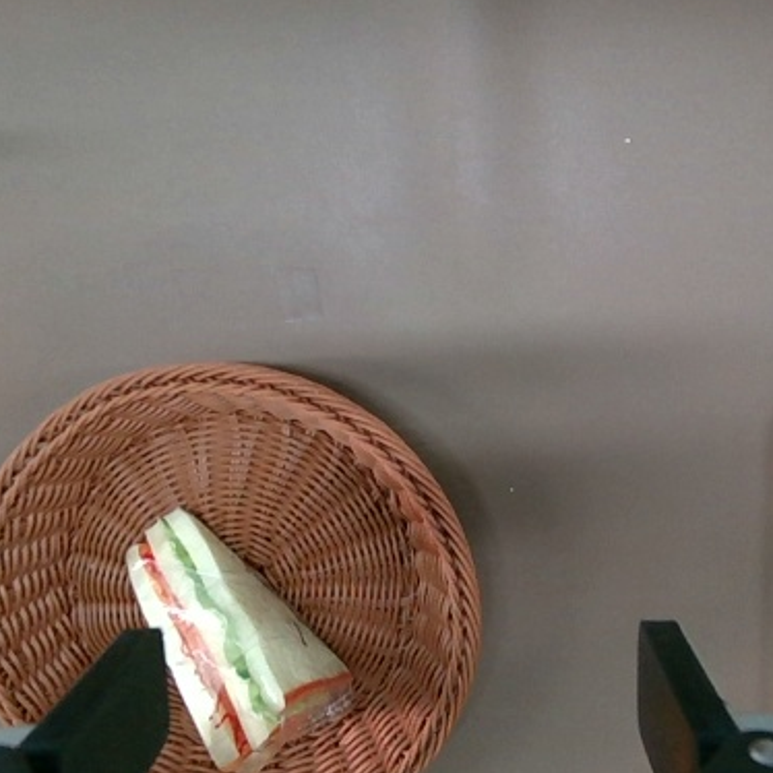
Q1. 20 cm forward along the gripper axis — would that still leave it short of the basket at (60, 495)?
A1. yes

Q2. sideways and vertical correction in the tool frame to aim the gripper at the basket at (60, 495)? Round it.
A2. 22 cm left, 9 cm down

